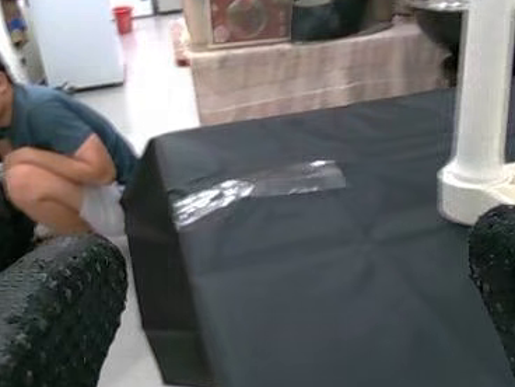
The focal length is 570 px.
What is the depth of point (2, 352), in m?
0.065
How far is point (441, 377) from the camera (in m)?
0.323
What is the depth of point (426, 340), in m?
0.352
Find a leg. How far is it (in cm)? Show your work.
Position in the image: (51, 199)
Endpoints: (6, 178), (79, 215)
Size in pixels = √((79 - 6)² + (215 - 178)²) = 82 px
Real size ≈ 20.2 cm
Distance from the camera = focal length × real size / size in pixels = 570 × 20.2 / 82 = 140.4 cm
